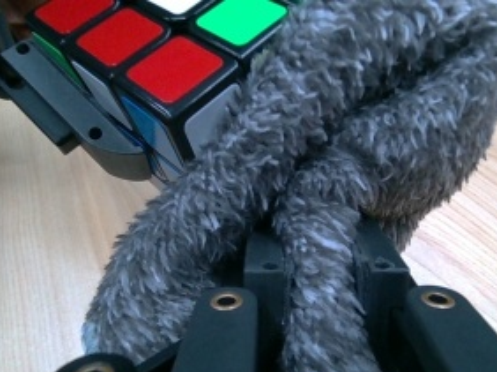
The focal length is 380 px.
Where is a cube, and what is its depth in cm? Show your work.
Pixel: (177, 87)
Edges: (139, 132), (232, 58)
Apparent span = sqrt((232 - 139)^2 + (132 - 58)^2) = 119 px
True span: about 3.3 cm
Depth = focal length * true span / apparent span = 380 * 3.3 / 119 = 10.5 cm
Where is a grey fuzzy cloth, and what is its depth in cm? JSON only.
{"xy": [353, 136], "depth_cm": 8.6}
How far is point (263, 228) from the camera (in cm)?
9.1
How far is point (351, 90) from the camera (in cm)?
8.2
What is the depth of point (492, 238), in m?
0.229
